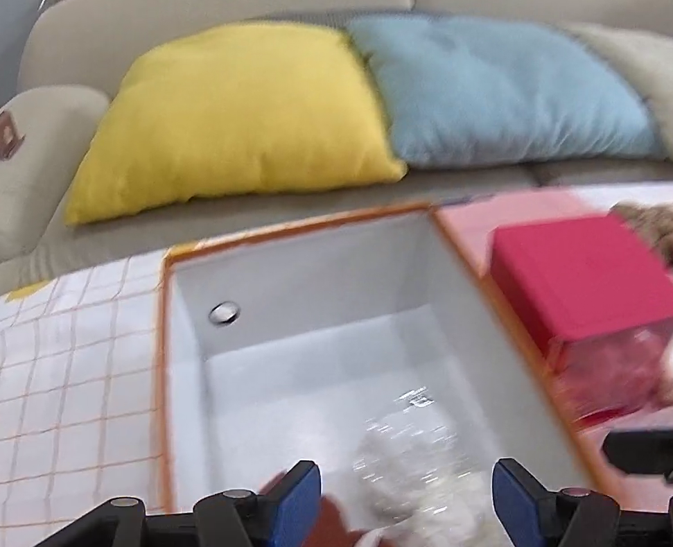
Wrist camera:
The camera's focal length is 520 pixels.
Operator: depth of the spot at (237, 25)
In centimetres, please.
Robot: Estimated at 83.1 centimetres.
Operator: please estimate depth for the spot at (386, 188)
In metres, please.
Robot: I'd say 0.639 metres.
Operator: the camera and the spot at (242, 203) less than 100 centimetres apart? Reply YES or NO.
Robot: YES
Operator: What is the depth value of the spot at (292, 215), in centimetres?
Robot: It's about 61.5 centimetres away.
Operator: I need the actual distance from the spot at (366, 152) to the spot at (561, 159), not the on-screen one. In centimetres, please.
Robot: Estimated: 30.2 centimetres.
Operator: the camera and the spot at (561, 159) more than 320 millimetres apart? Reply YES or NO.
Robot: YES
